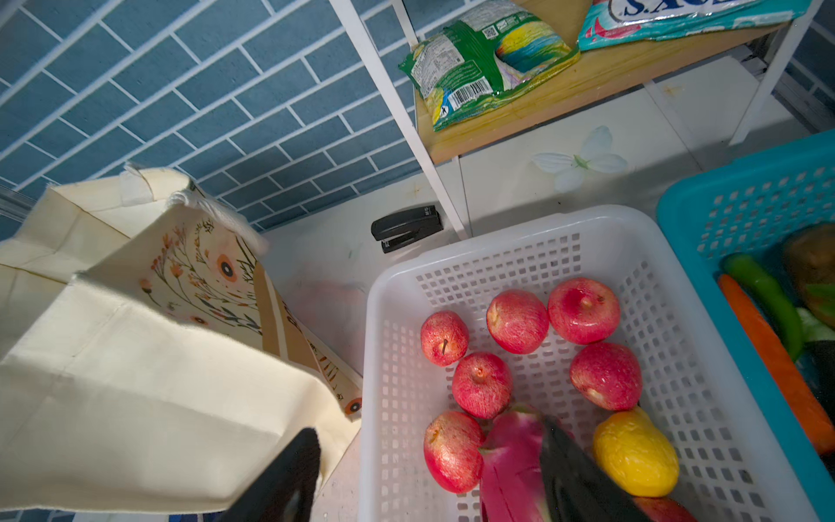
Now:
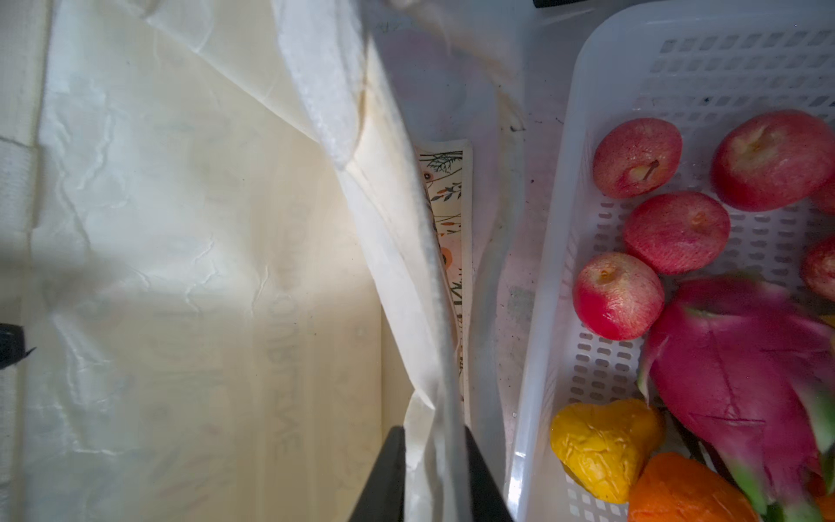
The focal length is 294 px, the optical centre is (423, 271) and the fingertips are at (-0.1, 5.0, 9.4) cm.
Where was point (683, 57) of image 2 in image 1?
[433, 280]
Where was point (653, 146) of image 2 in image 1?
[438, 331]
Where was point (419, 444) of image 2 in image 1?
out of view
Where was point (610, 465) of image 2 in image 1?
out of view
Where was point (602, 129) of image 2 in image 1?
[418, 323]
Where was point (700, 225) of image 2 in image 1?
[483, 377]
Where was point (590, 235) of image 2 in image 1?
[443, 397]
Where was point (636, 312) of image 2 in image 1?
[456, 462]
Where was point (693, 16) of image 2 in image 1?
[421, 265]
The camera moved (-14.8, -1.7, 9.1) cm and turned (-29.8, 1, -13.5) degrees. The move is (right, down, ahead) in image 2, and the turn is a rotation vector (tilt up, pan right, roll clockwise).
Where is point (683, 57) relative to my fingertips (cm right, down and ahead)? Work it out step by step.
In image 1: (433, 280)
Lens distortion: small
With the camera's turn undone = (433, 280) rotated by (29.8, -1, 13.5) degrees = (446, 118)
Disparity in x = 446 - 683 = -237 px
Pixels from centre = 446 - 423 = 23 px
Depth = (focal length × move right - pixels from centre × move ahead) / disparity = (294 × (-14.8) - 23 × 9.1) / (-237) = (-4351.2 - 209.3) / (-237) = -4560.5 / (-237) = 19.2 cm
Right of the camera ≈ 16.9 cm
Down from the camera ≈ -13.2 cm
From the fingertips = (right, down, depth) - fingertips = (16.9, -13.2, 19.2) - (-0.1, 5.0, 9.4) = (17.0, -18.2, 9.8) cm
If I closed now, would that point be between the fingertips? no
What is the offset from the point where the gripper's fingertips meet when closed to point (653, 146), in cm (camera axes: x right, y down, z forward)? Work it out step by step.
In image 1: (438, 331)
Lens distortion: small
With the camera's turn undone = (438, 331) rotated by (29.8, -1, 13.5) degrees = (437, 177)
Disparity in x = 437 - 653 = -216 px
Pixels from centre = 437 - 423 = 14 px
Depth = (focal length × move right - pixels from centre × move ahead) / disparity = (294 × (-14.8) - 14 × 9.1) / (-216) = (-4351.2 - 127.4) / (-216) = -4478.6 / (-216) = 20.7 cm
Right of the camera ≈ 16.2 cm
Down from the camera ≈ -8.4 cm
From the fingertips = (right, down, depth) - fingertips = (16.2, -8.4, 20.7) - (-0.1, 5.0, 9.4) = (16.3, -13.4, 11.3) cm
If I closed now, would that point be between the fingertips? no
